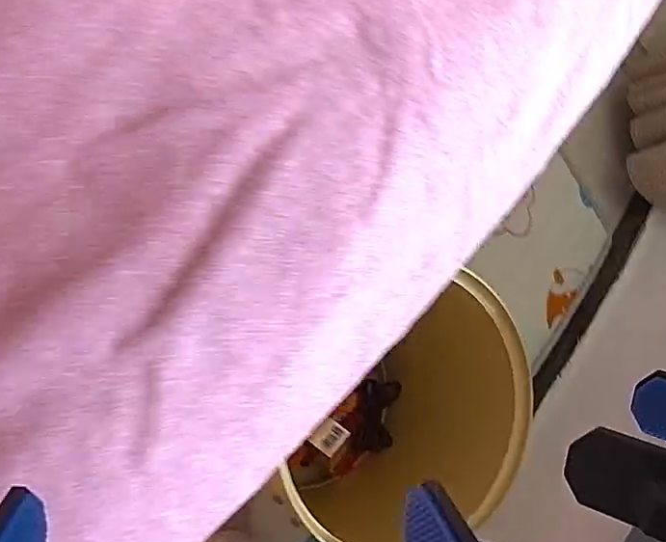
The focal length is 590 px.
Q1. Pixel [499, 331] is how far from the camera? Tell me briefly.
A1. From the lens, pixel [499, 331] is about 57.3 cm away.

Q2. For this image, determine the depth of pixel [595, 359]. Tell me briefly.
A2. Pixel [595, 359] is at a depth of 87.7 cm.

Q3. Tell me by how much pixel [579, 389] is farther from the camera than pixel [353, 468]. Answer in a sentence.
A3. The depth of pixel [579, 389] minus the depth of pixel [353, 468] comes out to 11.2 cm.

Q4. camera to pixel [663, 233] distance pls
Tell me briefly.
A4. In camera coordinates, pixel [663, 233] has a depth of 99.7 cm.

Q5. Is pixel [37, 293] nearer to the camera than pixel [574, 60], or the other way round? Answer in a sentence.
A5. Looking at pixel [574, 60] and pixel [37, 293], the camera sits closer to pixel [37, 293].

